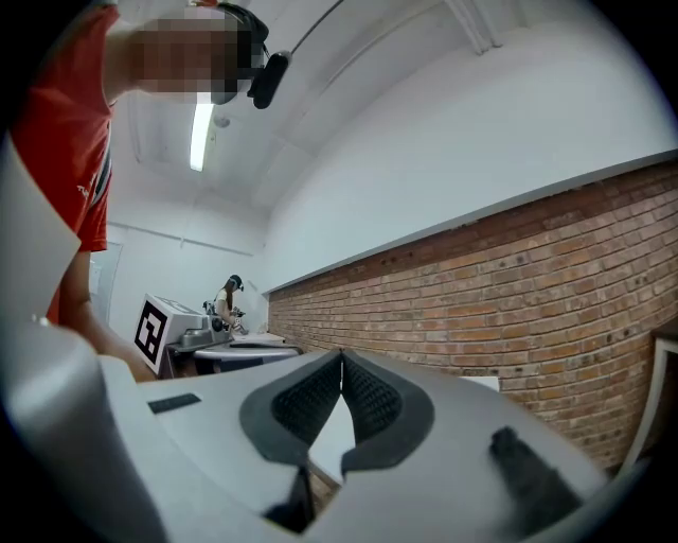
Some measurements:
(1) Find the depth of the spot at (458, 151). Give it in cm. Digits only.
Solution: 65.6
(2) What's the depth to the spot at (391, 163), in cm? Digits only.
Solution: 101.8
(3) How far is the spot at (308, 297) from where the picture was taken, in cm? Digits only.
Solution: 181.0
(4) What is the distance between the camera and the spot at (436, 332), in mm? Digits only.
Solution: 748
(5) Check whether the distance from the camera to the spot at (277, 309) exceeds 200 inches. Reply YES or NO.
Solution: NO.
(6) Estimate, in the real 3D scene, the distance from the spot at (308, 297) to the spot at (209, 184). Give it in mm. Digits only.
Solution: 3189
